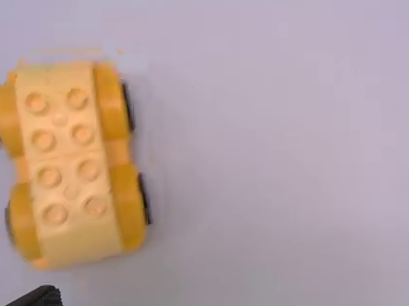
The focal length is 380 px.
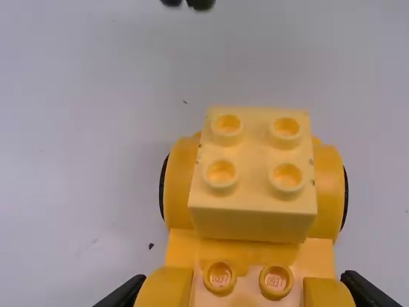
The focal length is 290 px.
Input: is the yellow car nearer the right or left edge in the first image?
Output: Left
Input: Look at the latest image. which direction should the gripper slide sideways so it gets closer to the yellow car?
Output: Right
